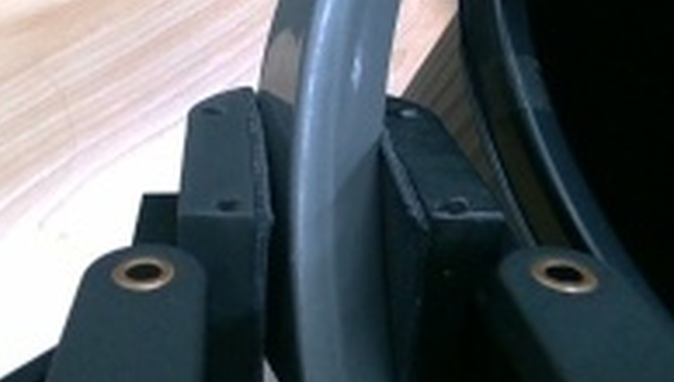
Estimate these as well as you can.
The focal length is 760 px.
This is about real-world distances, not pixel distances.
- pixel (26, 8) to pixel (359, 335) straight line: 41.9 cm
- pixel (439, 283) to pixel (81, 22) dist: 41.8 cm
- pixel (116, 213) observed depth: 40.4 cm
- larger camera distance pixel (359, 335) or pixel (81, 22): Pixel (81, 22)
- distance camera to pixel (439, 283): 7.8 cm
